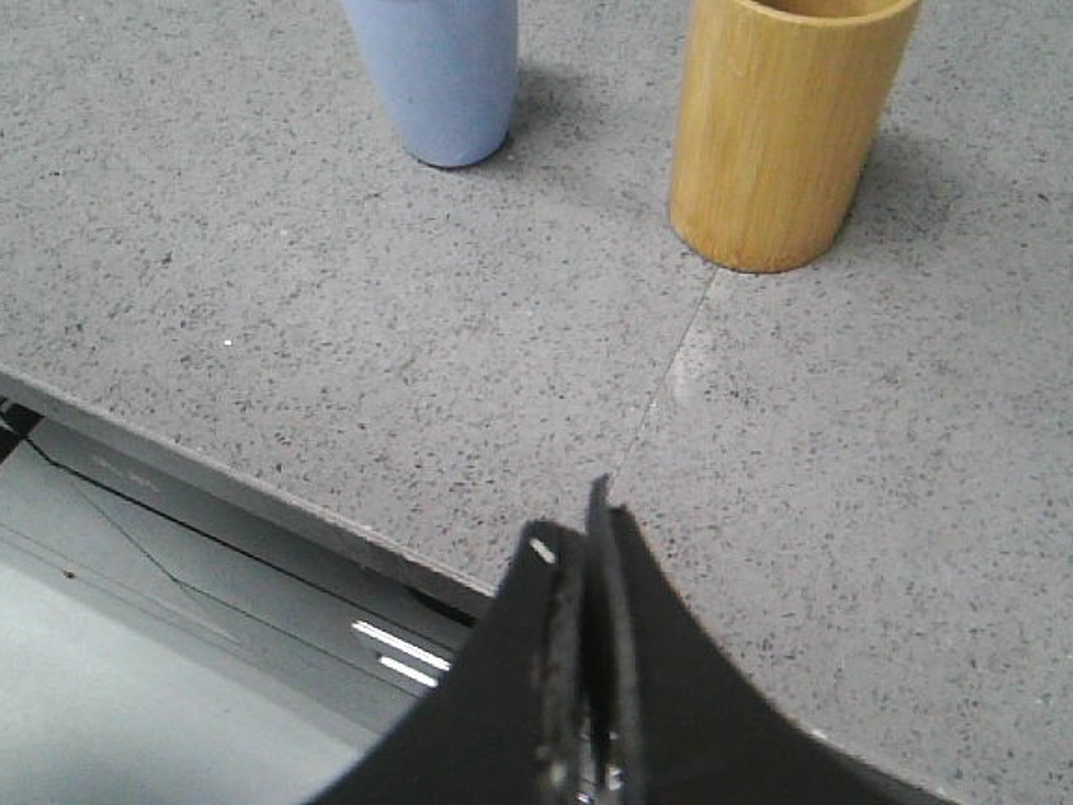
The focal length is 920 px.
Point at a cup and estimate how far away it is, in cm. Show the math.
Position in the image: (440, 49)
Endpoints: (356, 39), (516, 39)
Apparent span = 516 - 356 = 160 px
Physical span: about 6.9 cm
Distance = focal length * physical span / apparent span = 920 * 6.9 / 160 = 39.7 cm
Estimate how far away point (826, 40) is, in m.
0.307
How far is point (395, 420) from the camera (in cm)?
37.2
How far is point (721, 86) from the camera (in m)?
0.339
